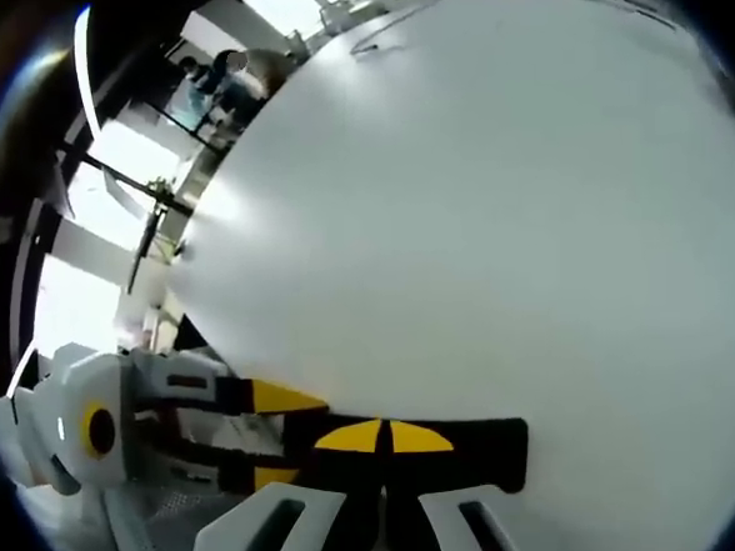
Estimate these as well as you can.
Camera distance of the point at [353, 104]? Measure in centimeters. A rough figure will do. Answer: about 32 cm
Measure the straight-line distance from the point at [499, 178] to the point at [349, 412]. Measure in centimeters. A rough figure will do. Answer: about 18 cm
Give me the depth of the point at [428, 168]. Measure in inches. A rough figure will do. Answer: about 8 in
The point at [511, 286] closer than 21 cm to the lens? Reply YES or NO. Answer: YES
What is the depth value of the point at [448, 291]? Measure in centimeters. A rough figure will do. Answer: about 15 cm
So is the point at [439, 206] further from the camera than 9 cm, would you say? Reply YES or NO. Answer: YES
